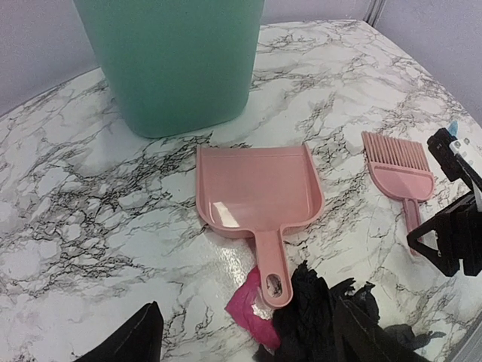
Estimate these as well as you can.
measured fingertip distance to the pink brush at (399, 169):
33.0 centimeters
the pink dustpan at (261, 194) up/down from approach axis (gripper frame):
Down: 4.6 centimeters
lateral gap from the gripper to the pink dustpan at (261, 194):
Right: 1.7 centimeters
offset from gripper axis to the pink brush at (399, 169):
Right: 22.2 centimeters and down: 2.5 centimeters
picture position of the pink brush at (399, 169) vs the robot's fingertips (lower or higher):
Higher
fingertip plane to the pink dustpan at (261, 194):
20.6 centimeters
